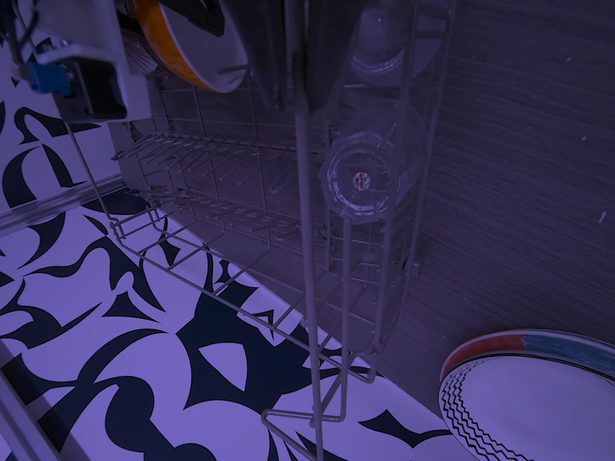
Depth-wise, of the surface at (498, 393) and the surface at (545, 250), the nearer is the surface at (545, 250).
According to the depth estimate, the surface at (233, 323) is 56 centimetres from the camera.
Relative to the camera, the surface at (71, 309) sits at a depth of 54 centimetres.
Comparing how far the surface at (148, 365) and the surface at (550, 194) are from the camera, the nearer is the surface at (550, 194).
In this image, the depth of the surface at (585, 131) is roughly 23 centimetres.
